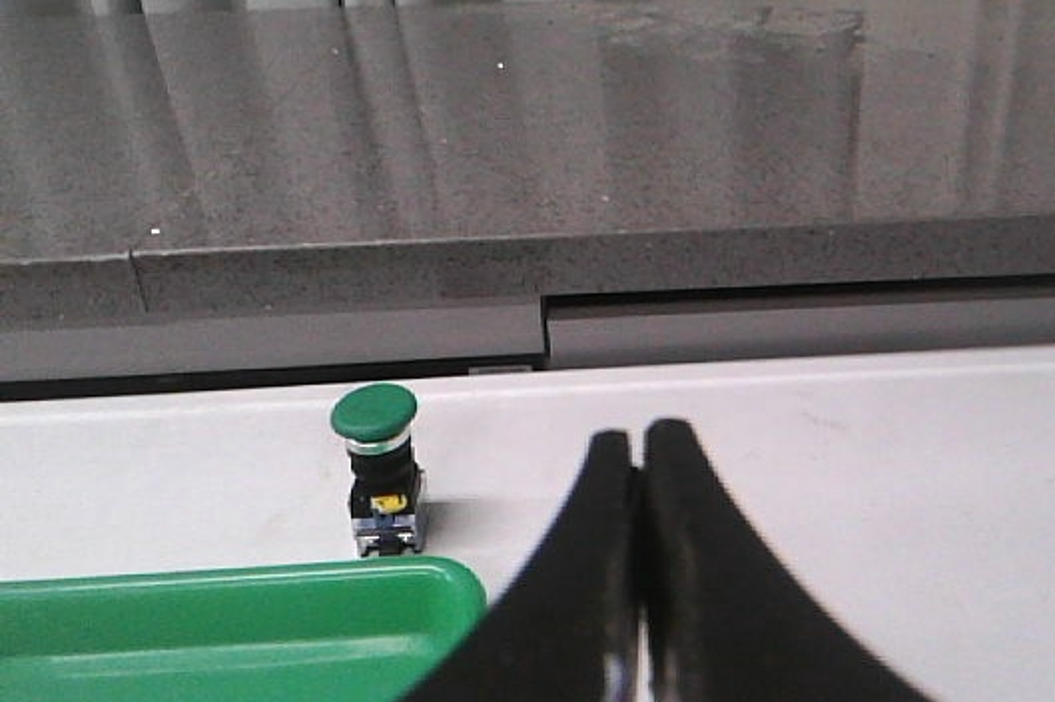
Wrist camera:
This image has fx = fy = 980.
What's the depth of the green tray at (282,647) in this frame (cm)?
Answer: 42.6 cm.
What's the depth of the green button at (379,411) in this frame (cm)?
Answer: 44.7 cm.
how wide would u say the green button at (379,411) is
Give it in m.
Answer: 0.038 m.
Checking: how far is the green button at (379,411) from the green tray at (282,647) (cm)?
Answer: 10.5 cm.
